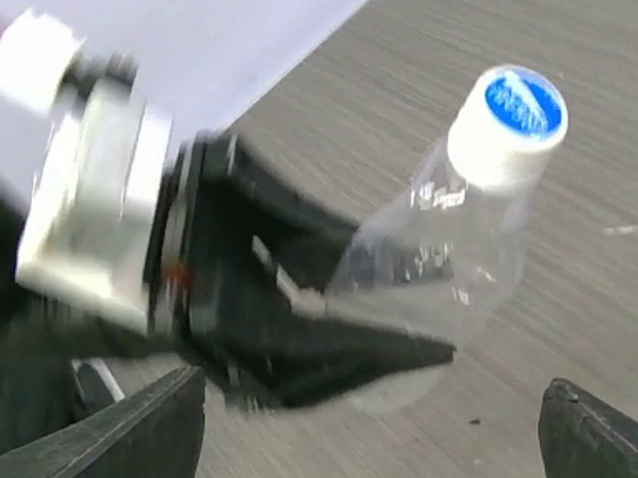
If you rotated this photo by 180 degrees, would the bottle at [432, 263] be the lower of the two, compared with the cap at [505, 134]? Format: JSON Answer: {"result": "no"}
If you pan a magnifier upward starting at the photo's bottom edge, which of the bottle at [432, 263] or the cap at [505, 134] does it pass over first? Format: JSON Answer: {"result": "the bottle"}
Would the bottle at [432, 263] get closer to the centre if the camera's view shifted right? Format: JSON Answer: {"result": "yes"}
